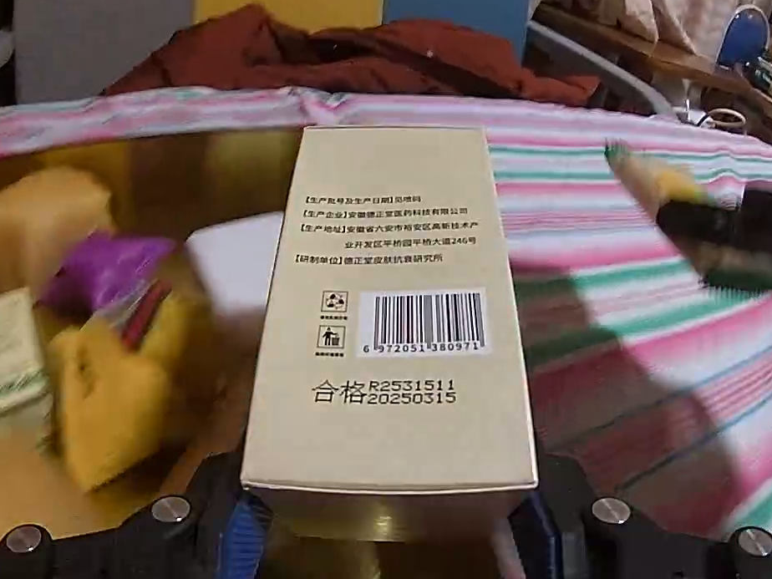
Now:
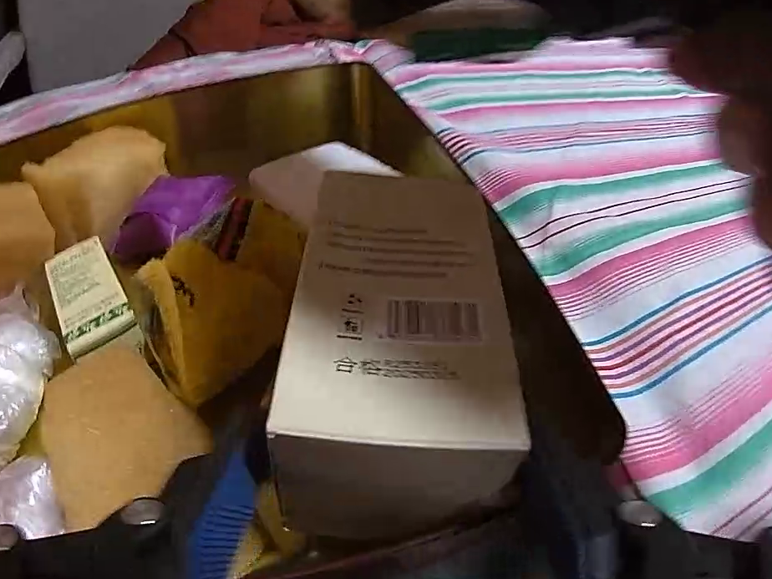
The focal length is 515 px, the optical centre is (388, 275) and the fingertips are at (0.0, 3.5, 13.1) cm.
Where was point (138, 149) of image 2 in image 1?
[78, 200]
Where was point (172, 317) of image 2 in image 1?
[69, 401]
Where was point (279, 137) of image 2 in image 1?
[230, 197]
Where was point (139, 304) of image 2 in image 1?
[50, 374]
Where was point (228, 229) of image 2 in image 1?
[138, 317]
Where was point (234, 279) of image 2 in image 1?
[134, 370]
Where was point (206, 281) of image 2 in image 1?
[111, 366]
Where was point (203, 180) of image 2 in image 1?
[138, 243]
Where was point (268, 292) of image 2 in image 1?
[164, 389]
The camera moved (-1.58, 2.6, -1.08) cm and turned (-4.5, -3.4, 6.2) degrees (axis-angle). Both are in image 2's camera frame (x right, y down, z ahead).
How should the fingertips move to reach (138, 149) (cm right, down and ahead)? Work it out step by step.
Match in image 1: (78, 200)
Lens distortion: too large to triangulate
Depth by eye ≈ 25.6 cm
Right of the camera ≈ -13.9 cm
Down from the camera ≈ -7.0 cm
Offset = (right, down, depth) - fingertips = (-13.9, -7.0, 25.6) - (0.0, 3.5, 13.1) = (-13.9, -10.5, 12.5) cm
Between the fingers? no
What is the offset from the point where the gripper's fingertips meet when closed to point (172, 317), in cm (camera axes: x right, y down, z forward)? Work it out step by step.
Match in image 1: (69, 401)
Lens distortion: too large to triangulate
Depth by eye ≈ 16.1 cm
Right of the camera ≈ -7.2 cm
Down from the camera ≈ 1.4 cm
Offset = (right, down, depth) - fingertips = (-7.2, 1.4, 16.1) - (0.0, 3.5, 13.1) = (-7.2, -2.1, 3.0) cm
Between the fingers? no
